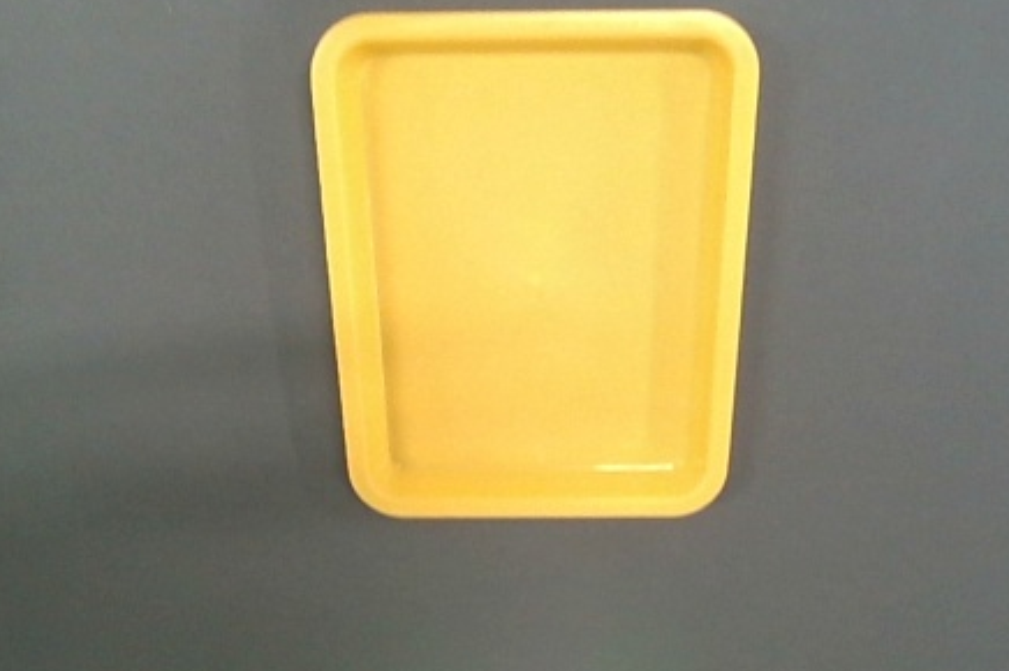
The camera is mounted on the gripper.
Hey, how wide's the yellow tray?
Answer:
26.4 centimetres
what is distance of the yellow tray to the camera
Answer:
57.6 centimetres
